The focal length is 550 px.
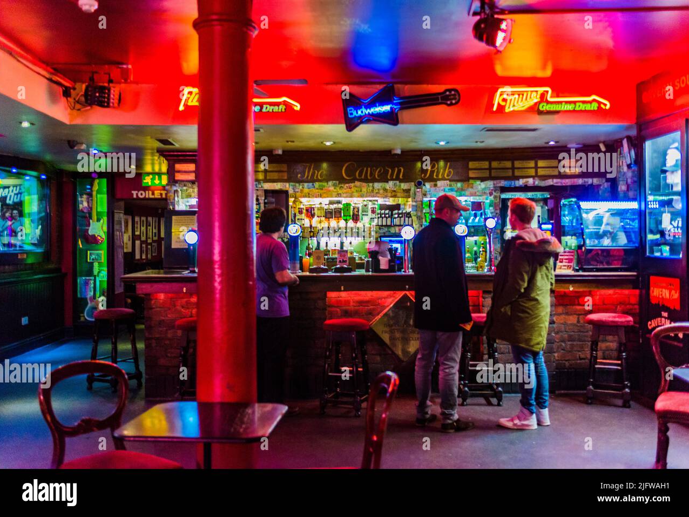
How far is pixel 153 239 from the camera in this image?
1336 cm

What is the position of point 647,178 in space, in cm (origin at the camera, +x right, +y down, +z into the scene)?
(329, -87, 601)

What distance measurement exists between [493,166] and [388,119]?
2.99 m

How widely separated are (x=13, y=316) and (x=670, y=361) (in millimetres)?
8669

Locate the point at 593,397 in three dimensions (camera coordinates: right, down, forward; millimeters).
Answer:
(2582, 1447, 5742)

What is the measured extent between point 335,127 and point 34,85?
10.2ft

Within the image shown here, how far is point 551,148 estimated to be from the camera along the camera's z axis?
8.26 meters

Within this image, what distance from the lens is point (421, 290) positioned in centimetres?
472

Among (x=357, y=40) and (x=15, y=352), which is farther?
(x=15, y=352)

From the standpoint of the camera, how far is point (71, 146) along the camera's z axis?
7.48 metres

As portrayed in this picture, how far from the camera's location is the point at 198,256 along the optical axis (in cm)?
311

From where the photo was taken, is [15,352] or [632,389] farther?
[15,352]

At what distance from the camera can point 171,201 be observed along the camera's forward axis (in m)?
8.02

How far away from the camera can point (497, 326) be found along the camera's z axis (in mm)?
4746

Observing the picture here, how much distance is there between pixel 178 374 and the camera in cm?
576

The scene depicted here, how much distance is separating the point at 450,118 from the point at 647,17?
2.27 meters

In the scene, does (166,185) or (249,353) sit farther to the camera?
(166,185)

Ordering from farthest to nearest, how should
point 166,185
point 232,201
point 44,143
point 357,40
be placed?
point 166,185 > point 44,143 > point 357,40 > point 232,201

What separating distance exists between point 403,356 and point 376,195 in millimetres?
3596

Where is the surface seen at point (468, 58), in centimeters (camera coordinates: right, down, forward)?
(127, -203, 563)

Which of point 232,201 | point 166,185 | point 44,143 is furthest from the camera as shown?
point 166,185

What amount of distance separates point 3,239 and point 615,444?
330 inches

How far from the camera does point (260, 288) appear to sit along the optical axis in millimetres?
4975
